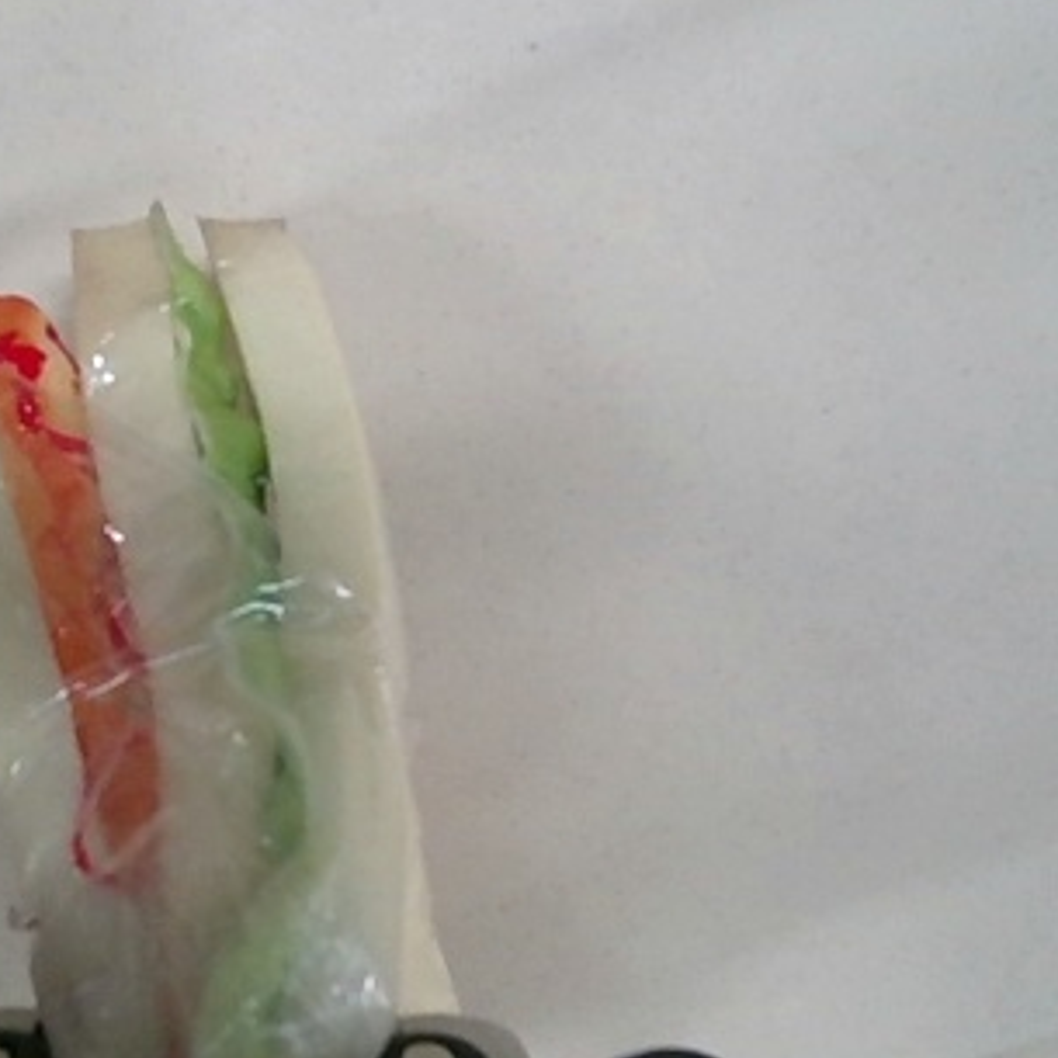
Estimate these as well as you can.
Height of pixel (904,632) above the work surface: 0.0 centimetres
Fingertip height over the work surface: 5.9 centimetres
